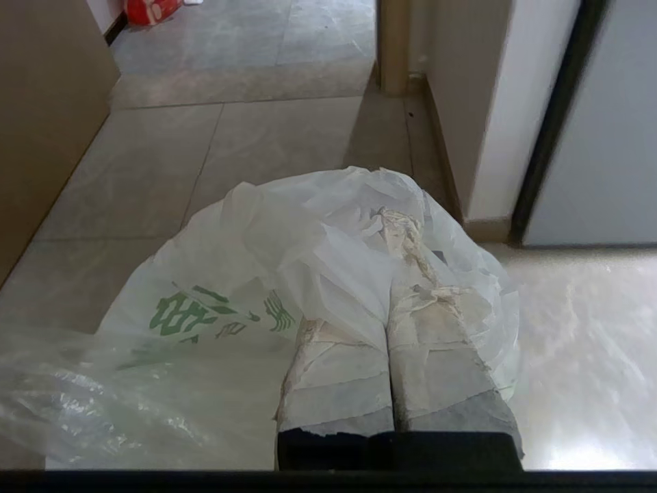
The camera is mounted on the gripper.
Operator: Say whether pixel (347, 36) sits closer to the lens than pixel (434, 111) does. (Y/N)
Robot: N
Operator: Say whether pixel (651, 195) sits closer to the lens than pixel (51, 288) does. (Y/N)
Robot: Y
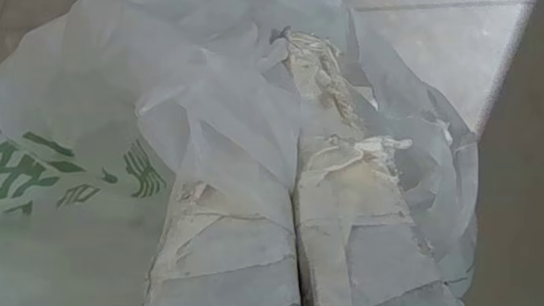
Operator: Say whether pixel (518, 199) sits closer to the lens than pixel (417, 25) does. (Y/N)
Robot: Y
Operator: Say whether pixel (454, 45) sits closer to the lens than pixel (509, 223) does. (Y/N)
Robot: N
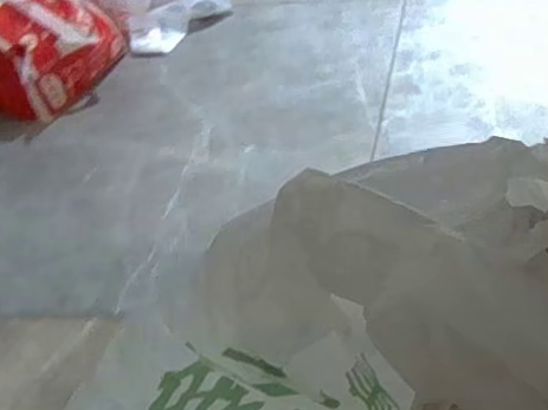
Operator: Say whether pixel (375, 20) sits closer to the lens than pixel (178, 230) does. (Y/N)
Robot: N
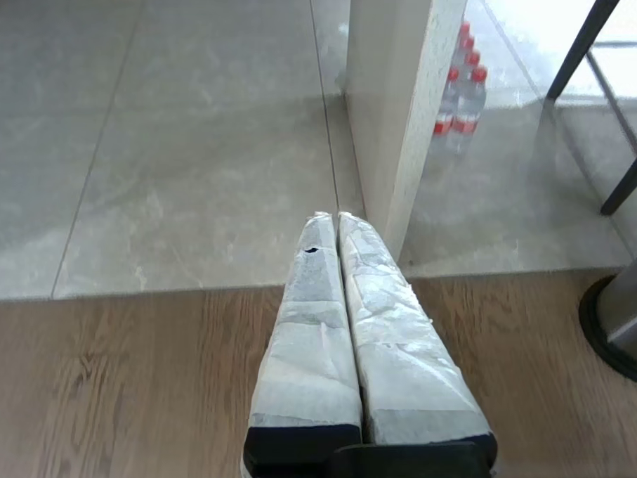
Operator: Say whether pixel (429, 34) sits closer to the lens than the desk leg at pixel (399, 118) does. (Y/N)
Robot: Y
